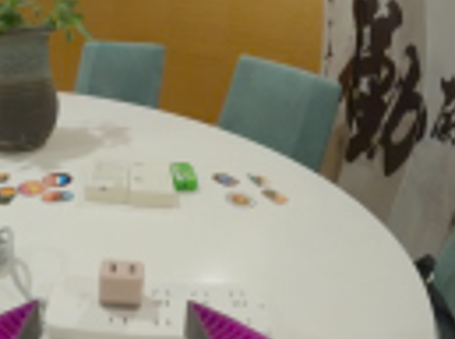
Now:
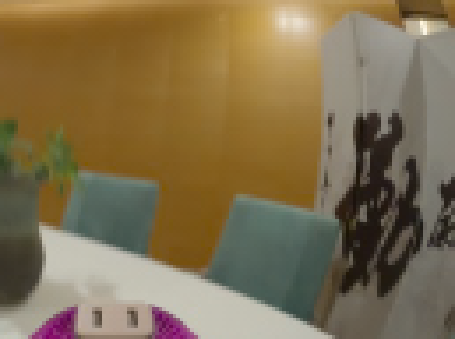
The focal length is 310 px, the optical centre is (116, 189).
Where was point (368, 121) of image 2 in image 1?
[367, 1]
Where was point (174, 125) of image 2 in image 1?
out of view
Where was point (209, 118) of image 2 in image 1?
out of view
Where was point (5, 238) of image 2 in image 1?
[20, 83]
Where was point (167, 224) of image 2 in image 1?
[177, 91]
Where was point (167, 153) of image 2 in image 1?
[173, 23]
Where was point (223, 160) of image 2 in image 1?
[230, 29]
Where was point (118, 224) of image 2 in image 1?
[127, 85]
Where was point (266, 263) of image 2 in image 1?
[271, 117]
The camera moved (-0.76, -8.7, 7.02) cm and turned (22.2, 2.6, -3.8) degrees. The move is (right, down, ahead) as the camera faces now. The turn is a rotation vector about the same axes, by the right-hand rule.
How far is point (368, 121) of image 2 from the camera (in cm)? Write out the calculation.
In image 1: (367, 1)
Lens distortion: too large to triangulate
Depth ≈ 86.6 cm
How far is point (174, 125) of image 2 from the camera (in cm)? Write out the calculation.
In image 1: out of view, so can't triangulate
Depth ≈ 256.1 cm
